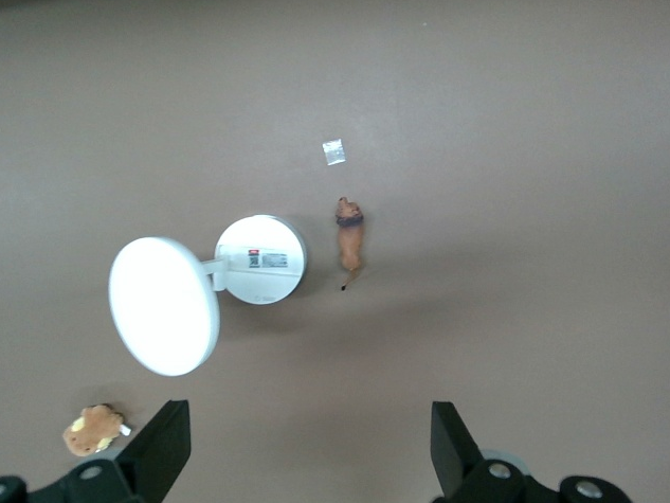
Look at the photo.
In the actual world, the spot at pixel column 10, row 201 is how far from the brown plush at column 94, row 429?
~349 mm
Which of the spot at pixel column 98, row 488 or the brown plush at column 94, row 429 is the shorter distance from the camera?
the spot at pixel column 98, row 488
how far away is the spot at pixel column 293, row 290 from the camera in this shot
~574 mm
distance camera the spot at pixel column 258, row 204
~558 mm
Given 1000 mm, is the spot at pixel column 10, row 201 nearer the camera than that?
yep
